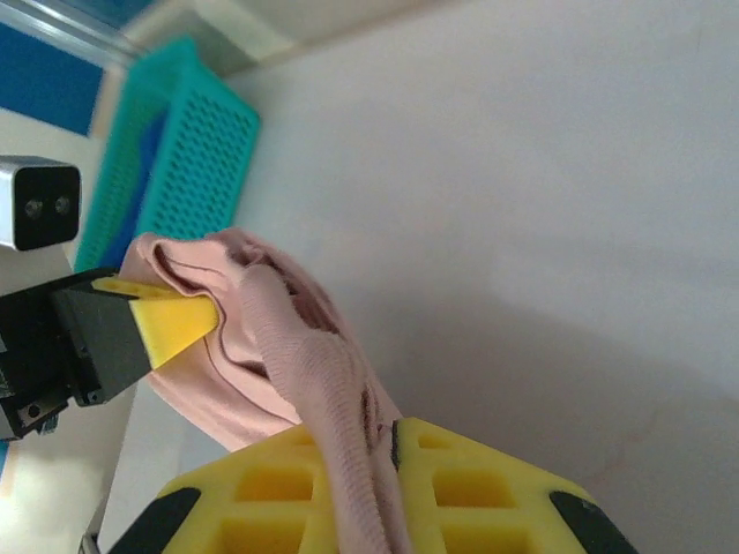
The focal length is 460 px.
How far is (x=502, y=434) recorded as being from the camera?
24.7 cm

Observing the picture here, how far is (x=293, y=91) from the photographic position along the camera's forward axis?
0.483 metres

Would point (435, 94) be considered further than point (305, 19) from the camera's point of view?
No

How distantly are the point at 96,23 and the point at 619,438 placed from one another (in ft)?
2.334

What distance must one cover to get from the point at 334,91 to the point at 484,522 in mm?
426

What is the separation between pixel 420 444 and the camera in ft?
0.255

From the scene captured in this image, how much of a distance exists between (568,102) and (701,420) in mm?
175

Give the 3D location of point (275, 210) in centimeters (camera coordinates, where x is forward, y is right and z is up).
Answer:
(46.6, -9.4, 6.8)

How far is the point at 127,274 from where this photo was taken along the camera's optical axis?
24.0 cm

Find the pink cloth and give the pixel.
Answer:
[336,404]

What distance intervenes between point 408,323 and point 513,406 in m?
0.091

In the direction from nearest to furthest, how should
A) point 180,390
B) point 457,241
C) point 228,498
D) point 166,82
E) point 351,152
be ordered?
point 228,498 < point 180,390 < point 457,241 < point 351,152 < point 166,82

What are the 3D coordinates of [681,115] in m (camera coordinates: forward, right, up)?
(0.212, 0.149, 0.076)

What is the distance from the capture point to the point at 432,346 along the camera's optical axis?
29.3cm

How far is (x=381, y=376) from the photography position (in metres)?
0.319

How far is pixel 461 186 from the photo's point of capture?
0.981 feet

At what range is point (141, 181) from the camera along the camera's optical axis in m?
0.595

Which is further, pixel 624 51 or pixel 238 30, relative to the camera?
pixel 238 30
